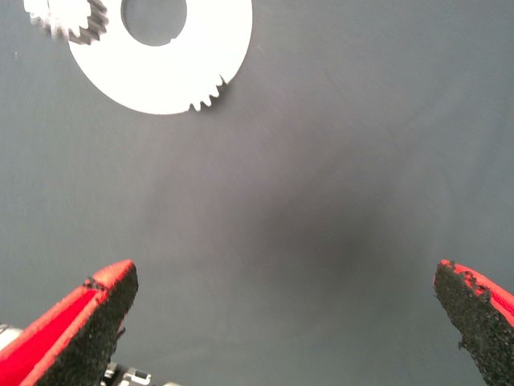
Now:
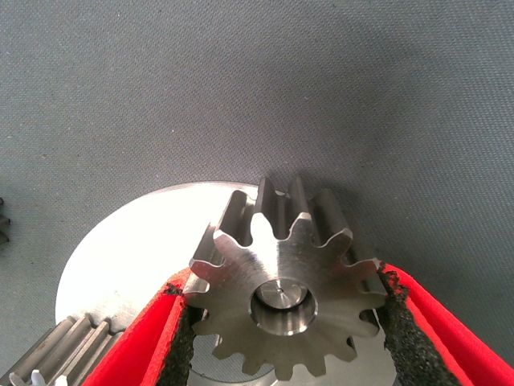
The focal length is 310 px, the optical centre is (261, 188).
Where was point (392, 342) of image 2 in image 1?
on the gripper
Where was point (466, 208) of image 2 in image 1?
out of view
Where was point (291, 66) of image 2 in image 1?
out of view
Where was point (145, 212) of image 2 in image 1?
out of view
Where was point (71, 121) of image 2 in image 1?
out of view
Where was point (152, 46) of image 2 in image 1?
out of view
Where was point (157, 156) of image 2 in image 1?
out of view
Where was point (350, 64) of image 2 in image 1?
out of view
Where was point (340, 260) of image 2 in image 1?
on the gripper
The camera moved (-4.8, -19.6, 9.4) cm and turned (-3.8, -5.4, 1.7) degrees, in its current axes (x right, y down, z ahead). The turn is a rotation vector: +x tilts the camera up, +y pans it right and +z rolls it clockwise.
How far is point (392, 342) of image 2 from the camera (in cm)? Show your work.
In image 1: it moves with the camera, so can't triangulate
Estimated depth: about 7.6 cm
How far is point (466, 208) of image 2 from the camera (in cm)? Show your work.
In image 1: out of view, so can't triangulate
Estimated depth: about 10.8 cm
